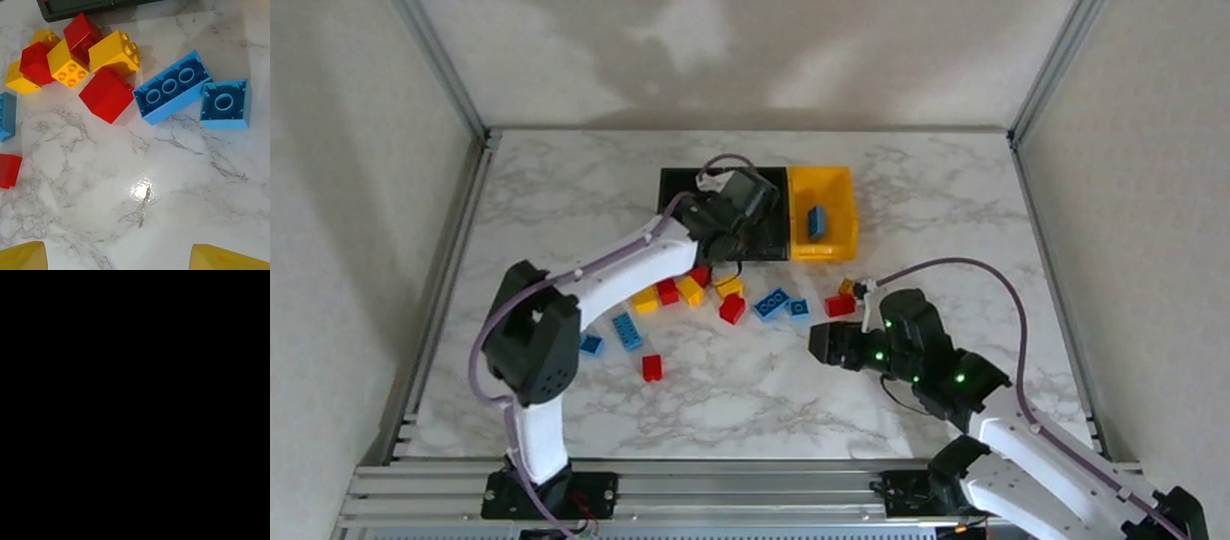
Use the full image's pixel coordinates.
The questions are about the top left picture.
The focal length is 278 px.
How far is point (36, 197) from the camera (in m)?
0.319
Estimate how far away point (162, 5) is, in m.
0.290
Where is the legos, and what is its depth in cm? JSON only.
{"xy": [103, 71], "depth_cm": 26.6}
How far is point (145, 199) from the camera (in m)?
0.239
